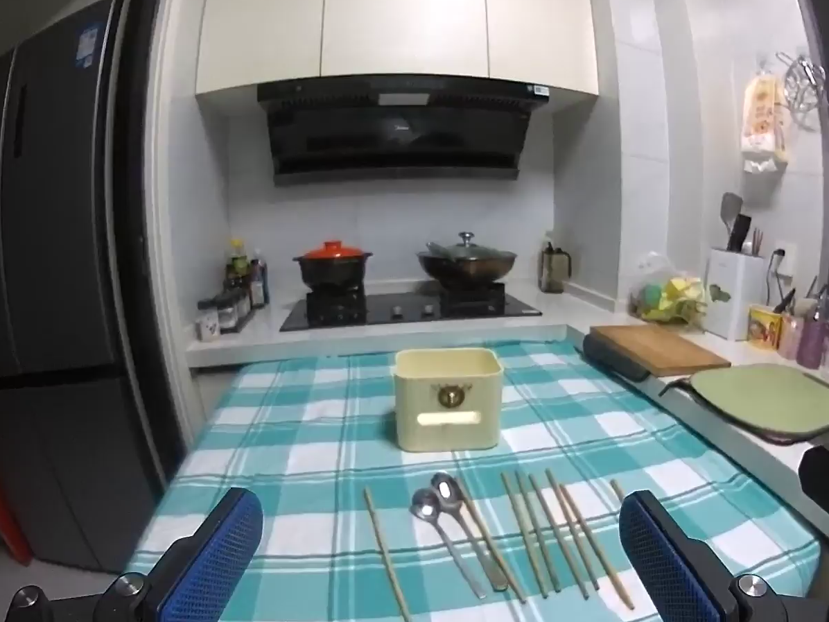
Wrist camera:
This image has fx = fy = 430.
- Does the cream plastic utensil box seen at (447, 392) stay within the width that fits between gripper fingers opened to 30 centimetres?
(A) No
(B) Yes
- B
- The cream plastic utensil box seen at (447, 392) is staying where it is; to get the red-lidded pot seen at (331, 267) there, must it go farther from the camera or closer to it?
(A) closer
(B) farther
- A
- If the cream plastic utensil box seen at (447, 392) were slid to the red-lidded pot seen at (331, 267), which way would it move in the image, down or up?
(A) up
(B) down
- A
